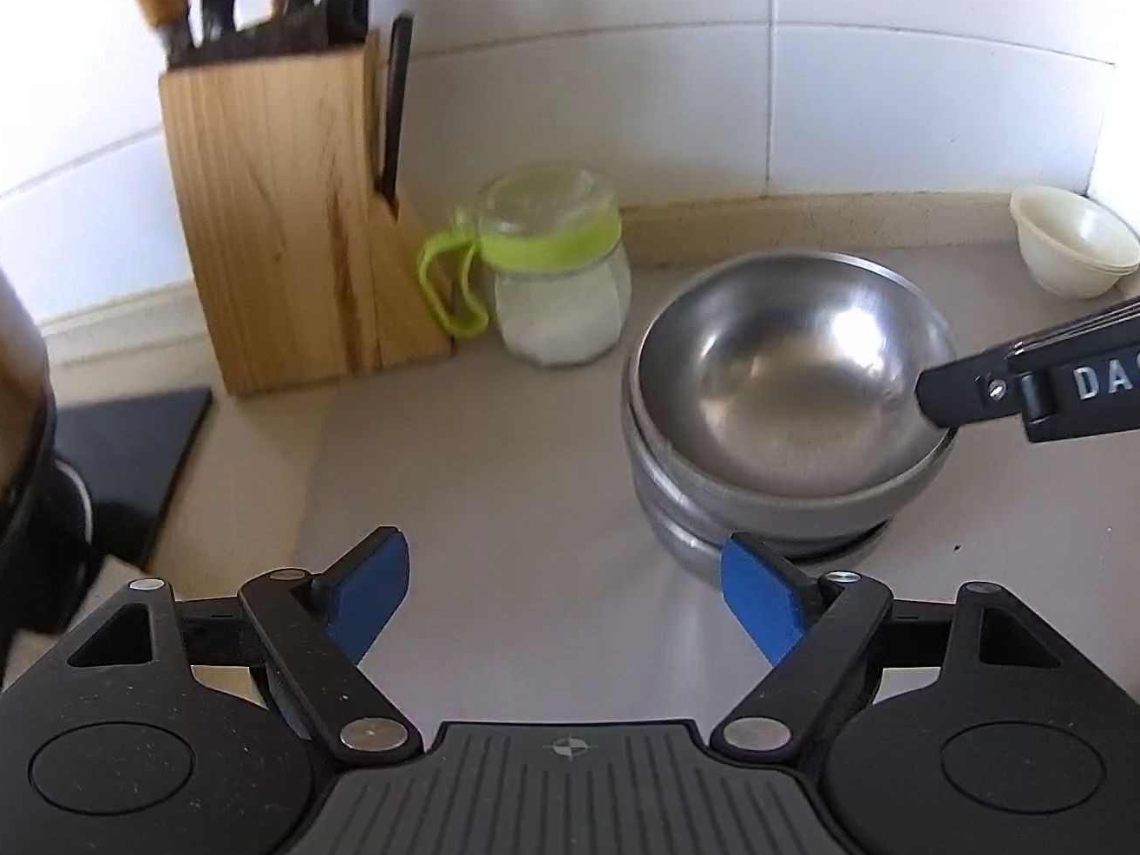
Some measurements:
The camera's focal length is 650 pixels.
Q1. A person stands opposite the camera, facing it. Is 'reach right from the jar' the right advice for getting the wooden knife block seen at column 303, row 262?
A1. yes

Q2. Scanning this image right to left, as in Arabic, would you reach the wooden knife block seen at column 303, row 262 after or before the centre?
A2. after

